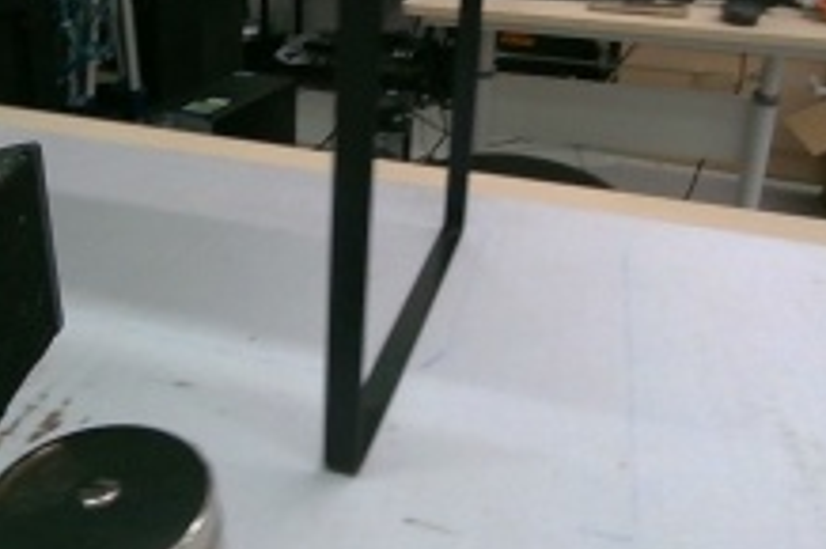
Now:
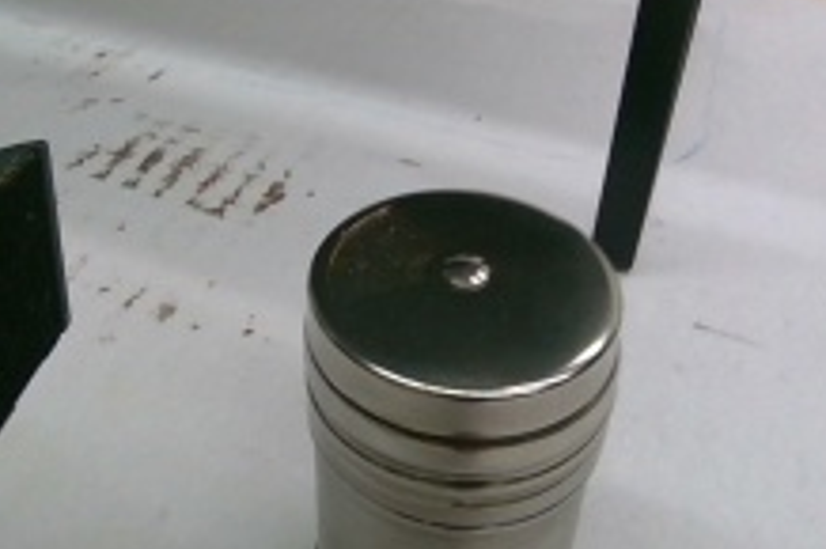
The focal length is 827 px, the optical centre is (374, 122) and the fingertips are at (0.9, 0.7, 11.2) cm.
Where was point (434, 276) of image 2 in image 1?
[72, 498]
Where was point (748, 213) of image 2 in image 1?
[471, 413]
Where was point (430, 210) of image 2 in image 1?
[89, 444]
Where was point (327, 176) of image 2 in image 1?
[105, 401]
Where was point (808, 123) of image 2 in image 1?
[539, 325]
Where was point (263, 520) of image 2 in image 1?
out of view
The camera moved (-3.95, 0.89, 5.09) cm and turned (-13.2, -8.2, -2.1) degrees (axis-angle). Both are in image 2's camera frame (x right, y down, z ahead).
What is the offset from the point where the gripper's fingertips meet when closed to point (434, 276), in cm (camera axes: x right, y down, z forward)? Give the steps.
Same point in image 1: (72, 498)
Lens distortion: small
With the camera's turn undone = (72, 498) rotated by (13.2, 8.2, 2.1) degrees = (208, 269)
Disparity in x = 208 - 434 = -226 px
Pixels from centre = 208 - 374 = -166 px
Depth = (focal length * move right - pixels from centre * move ahead) / disparity = (827 * (-3.95) - (-166) * 5.09) / (-226) = (-3266.65 - (-844.94)) / (-226) = -2421.71 / (-226) = 10.7 cm
Right of the camera = (x - centre x) * depth / focal length = (434 - 374) * 10.7 / 827 = 0.8 cm
Down from the camera = (y - centre y) * depth / focal length = (276 - 122) * 10.7 / 827 = 2.0 cm
From the fingertips = (right, down, depth) - fingertips = (0.8, 2.0, 10.7) - (0.9, 0.7, 11.2) = (-0.1, 1.3, -0.5) cm
Between the fingers? maybe
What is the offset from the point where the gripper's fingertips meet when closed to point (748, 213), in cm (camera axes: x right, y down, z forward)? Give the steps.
Same point in image 1: (471, 413)
Lens distortion: small
With the camera's turn undone = (471, 413) rotated by (13.2, 8.2, 2.1) degrees = (579, 221)
Disparity in x = 579 - 748 = -169 px
Pixels from centre = 579 - 374 = 205 px
Depth = (focal length * move right - pixels from centre * move ahead) / disparity = (827 * (-3.95) - 205 * 5.09) / (-169) = (-3266.65 - 1043.45) / (-169) = -4310.1 / (-169) = 25.5 cm
Right of the camera = (x - centre x) * depth / focal length = (748 - 374) * 25.5 / 827 = 11.5 cm
Down from the camera = (y - centre y) * depth / focal length = (213 - 122) * 25.5 / 827 = 2.8 cm
From the fingertips = (right, down, depth) - fingertips = (11.5, 2.8, 25.5) - (0.9, 0.7, 11.2) = (10.6, 2.1, 14.3) cm
Between the fingers? no
